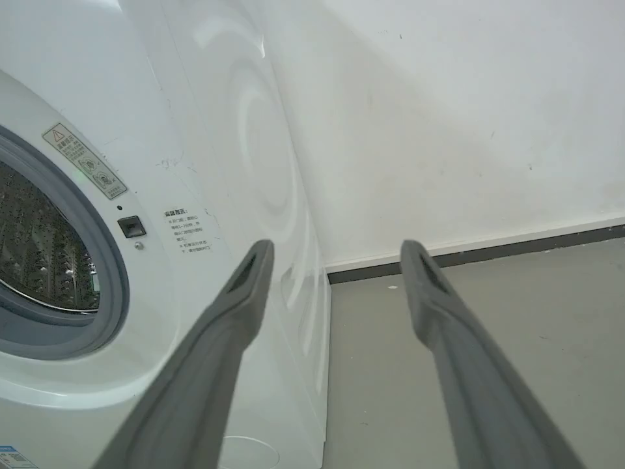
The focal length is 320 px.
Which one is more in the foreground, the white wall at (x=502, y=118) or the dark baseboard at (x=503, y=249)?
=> white wall
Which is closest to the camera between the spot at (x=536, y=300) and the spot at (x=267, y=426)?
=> spot at (x=267, y=426)
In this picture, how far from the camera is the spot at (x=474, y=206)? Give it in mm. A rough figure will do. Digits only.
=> 813
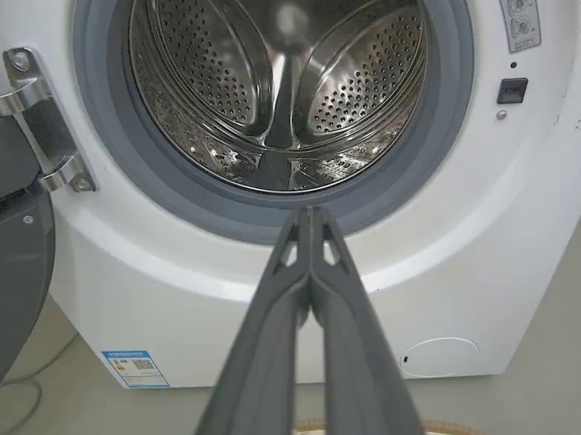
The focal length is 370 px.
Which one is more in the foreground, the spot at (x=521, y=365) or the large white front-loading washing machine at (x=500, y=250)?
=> large white front-loading washing machine at (x=500, y=250)
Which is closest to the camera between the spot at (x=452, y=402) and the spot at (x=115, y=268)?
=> spot at (x=115, y=268)
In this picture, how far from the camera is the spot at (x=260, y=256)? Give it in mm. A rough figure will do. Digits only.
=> 440
